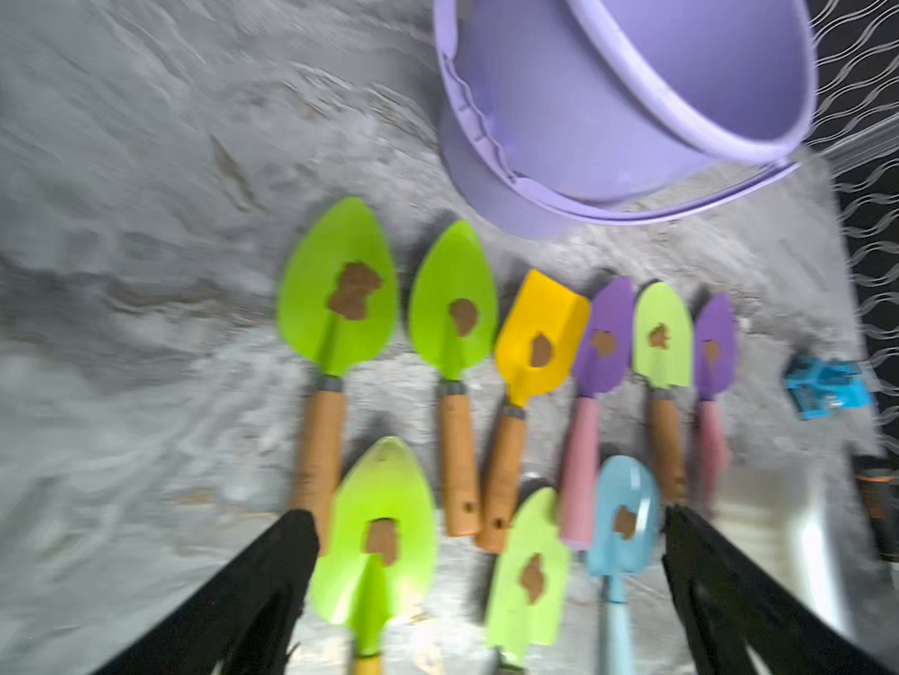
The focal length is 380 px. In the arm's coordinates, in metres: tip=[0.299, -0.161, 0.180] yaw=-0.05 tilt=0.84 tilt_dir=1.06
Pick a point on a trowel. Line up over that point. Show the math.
Trowel: at (443, 280)
Going straight down, the gripper lands at: (382, 471)
Gap right in the picture ~ 0.035 m
Gap up in the picture ~ 0.122 m
Picture right, in the arm's axes = (cos(yaw), sin(yaw)) = (cos(-0.05), sin(-0.05)) = (0.999, -0.050)
Picture up, in the arm's axes = (-sin(yaw), cos(yaw)) = (0.050, 0.999)
Move = gap right * picture right + gap up * picture up = 0.035 * (0.999, -0.050) + 0.122 * (0.050, 0.999) = (0.041, 0.120) m
Goal = tip + move = (0.299, -0.161) + (0.041, 0.120) = (0.340, -0.041) m
Length of the move = sqrt(0.041**2 + 0.120**2) = 0.127 m
Lined up before the move (within 0.02 m)? 0.127 >= 0.02, so no
